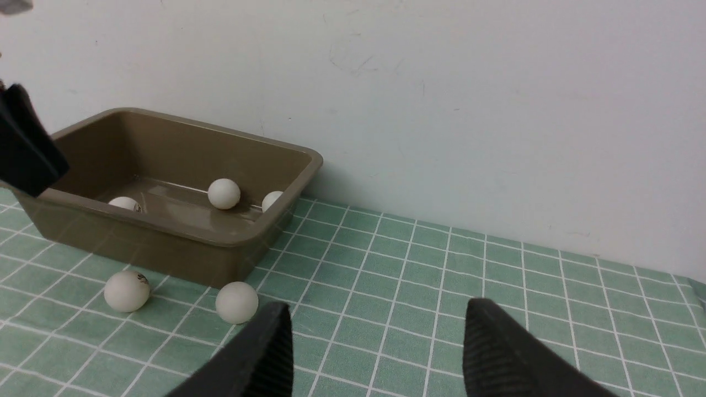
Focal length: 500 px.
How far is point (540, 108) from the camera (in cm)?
58.3
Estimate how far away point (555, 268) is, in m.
0.635
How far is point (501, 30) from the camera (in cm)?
54.9
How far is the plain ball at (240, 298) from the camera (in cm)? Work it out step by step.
Physical size: about 3.9 cm
Endpoints: (221, 318), (251, 288)
Apparent size = sqrt((251 - 221)^2 + (318 - 288)^2) = 42 px
Depth = focal length * physical size / apparent size = 500 * 3.9 / 42 = 46.4 cm
